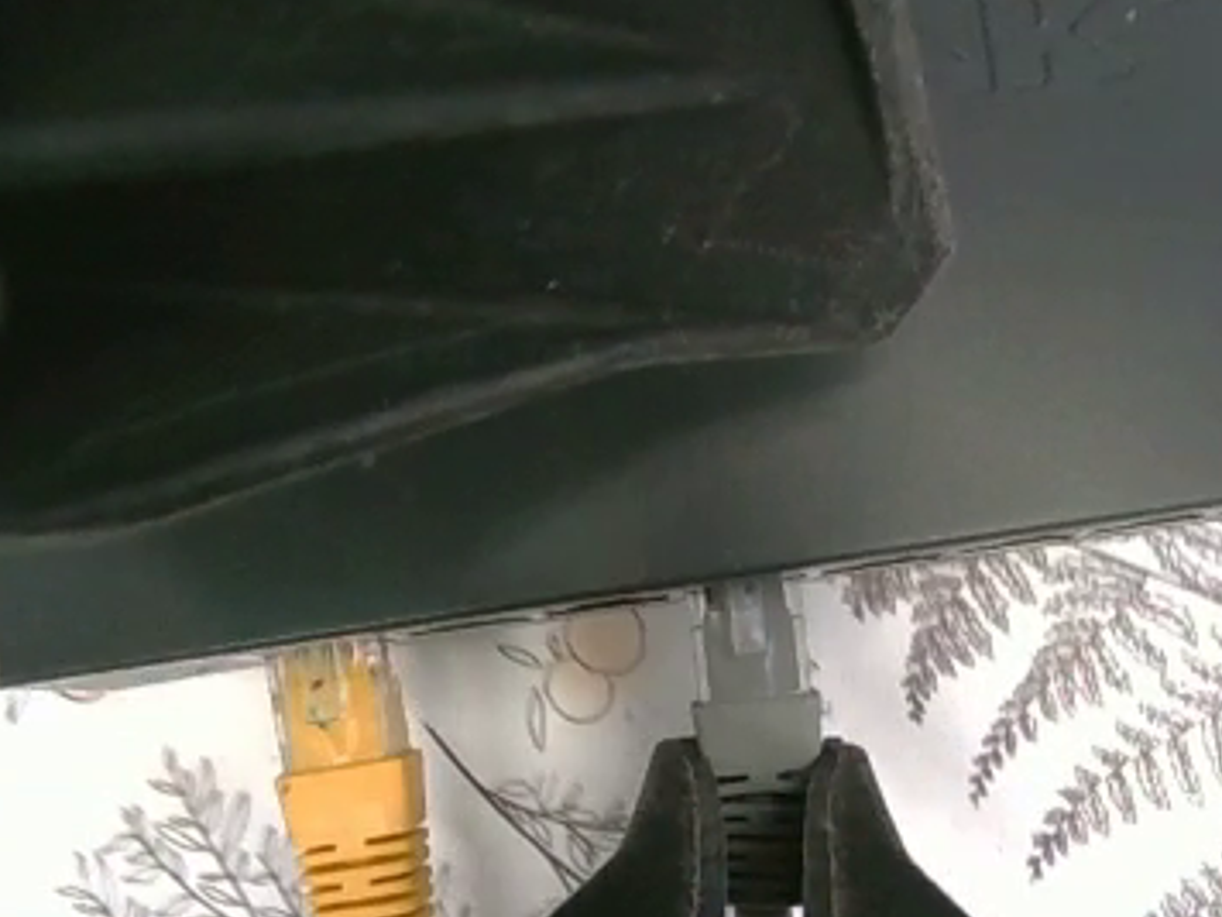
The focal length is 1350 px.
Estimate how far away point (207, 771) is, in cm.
16.9
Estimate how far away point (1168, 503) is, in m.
0.142
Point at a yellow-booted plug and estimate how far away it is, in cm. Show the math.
Location: (355, 805)
Edges: (289, 829), (422, 818)
Size in pixels = √((422 - 289)² + (829 - 818)²) = 133 px
Real size ≈ 1.3 cm
Distance from the camera = focal length × real size / size in pixels = 1350 × 1.3 / 133 = 13.2 cm
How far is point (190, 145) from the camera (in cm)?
6.2
